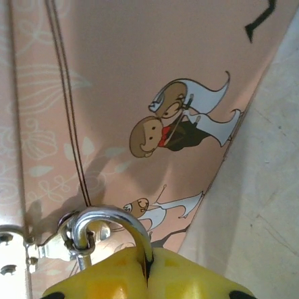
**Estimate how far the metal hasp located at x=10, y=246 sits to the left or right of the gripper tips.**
Approximately 1.6 inches left.

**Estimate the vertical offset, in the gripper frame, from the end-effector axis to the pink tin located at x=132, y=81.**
2.4 inches up relative to the gripper axis.

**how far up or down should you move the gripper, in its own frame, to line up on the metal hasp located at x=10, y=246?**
You need 0.7 inches up.

